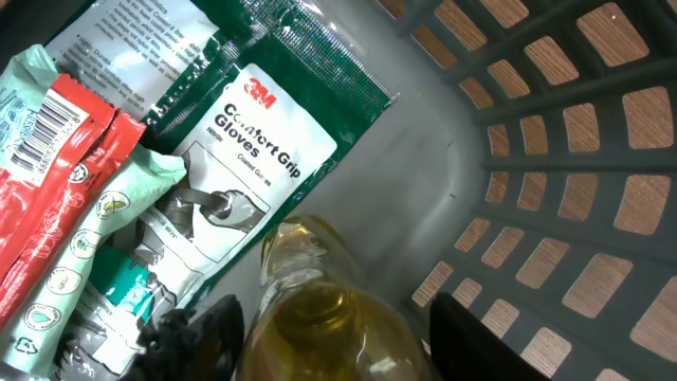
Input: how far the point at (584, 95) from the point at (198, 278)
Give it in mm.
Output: 185 millimeters
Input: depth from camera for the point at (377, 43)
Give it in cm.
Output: 18.3 centimeters
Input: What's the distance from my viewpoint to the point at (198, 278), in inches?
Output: 6.7 inches
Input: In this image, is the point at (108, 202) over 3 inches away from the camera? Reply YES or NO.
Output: YES
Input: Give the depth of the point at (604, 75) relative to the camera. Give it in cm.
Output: 11.6 centimeters
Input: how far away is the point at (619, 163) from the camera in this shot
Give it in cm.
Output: 11.8 centimeters
